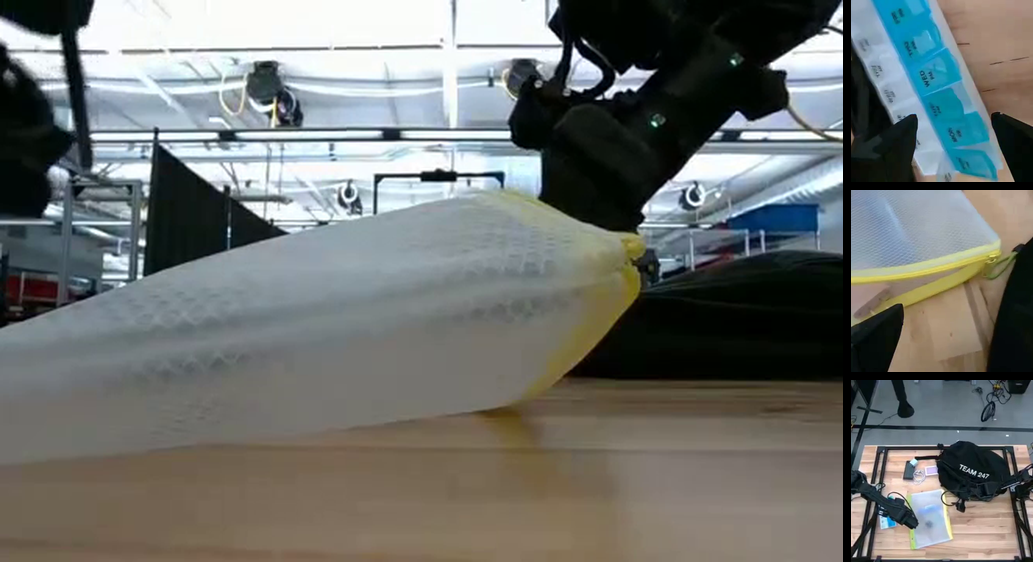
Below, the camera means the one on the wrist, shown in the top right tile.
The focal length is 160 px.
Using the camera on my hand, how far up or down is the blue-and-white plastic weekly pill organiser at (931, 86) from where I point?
up: 9 mm
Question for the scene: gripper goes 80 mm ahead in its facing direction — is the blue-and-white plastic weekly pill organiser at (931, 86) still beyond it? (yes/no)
no
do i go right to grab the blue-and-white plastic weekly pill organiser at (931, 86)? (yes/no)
no
